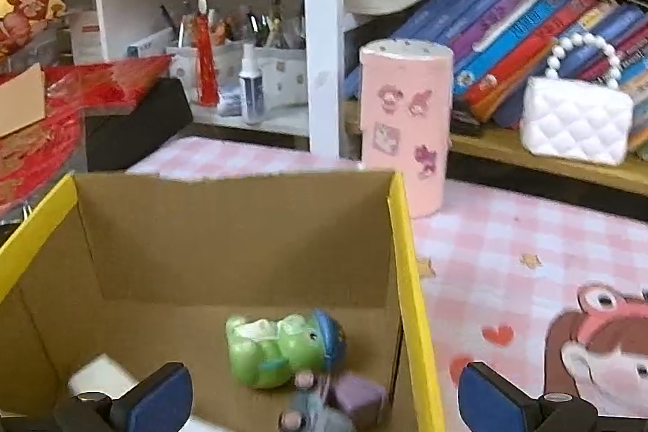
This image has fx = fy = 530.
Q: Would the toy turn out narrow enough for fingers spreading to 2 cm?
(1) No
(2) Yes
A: (1) No
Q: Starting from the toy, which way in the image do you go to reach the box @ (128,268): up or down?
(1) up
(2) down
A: (1) up
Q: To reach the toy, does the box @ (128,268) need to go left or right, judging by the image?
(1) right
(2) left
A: (1) right
